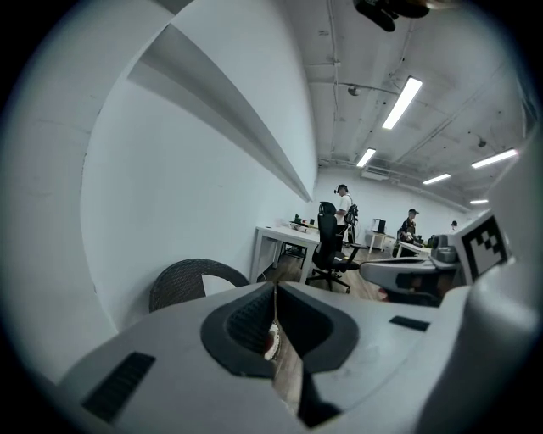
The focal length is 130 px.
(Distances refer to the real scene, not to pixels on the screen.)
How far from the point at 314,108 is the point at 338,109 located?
57.0 centimetres

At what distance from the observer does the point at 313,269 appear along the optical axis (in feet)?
6.373

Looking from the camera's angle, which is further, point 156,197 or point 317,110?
point 317,110

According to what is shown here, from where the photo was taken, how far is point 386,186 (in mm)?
4013

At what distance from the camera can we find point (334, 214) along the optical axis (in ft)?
4.607

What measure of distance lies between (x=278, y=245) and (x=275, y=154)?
1321 millimetres

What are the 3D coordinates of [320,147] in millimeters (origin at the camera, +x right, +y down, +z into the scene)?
(1539, -2248, 3720)

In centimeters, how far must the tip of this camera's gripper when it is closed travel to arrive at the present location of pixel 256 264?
124.5

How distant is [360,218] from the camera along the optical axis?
14.260 ft

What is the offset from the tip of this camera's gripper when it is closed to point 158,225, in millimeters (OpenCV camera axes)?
(-469, -18, 305)

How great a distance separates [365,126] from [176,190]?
155.72 inches

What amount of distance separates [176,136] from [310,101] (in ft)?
8.439

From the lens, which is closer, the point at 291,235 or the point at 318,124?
the point at 291,235

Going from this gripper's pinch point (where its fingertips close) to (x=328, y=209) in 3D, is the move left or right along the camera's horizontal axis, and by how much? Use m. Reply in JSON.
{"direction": "right", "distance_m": 0.681}

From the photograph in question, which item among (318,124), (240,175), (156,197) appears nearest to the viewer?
(156,197)

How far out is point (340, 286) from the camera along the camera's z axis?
1669 mm

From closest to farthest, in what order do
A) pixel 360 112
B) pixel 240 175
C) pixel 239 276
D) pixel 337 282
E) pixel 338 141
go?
pixel 239 276
pixel 240 175
pixel 337 282
pixel 360 112
pixel 338 141

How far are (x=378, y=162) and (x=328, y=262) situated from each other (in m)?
4.647

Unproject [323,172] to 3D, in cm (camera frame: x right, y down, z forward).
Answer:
(202.5, -177.9, 475.0)

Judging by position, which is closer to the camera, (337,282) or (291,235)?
(291,235)

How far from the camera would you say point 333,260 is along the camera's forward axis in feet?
4.692

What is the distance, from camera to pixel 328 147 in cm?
359.5

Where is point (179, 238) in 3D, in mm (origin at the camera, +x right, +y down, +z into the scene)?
(-436, 101, 518)

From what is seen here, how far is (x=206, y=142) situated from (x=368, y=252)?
5093 millimetres

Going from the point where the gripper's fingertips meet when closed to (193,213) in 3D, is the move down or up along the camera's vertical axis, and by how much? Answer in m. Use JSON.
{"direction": "up", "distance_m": 0.073}

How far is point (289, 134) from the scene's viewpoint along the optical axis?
116.9cm

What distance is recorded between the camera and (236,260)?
1.002m
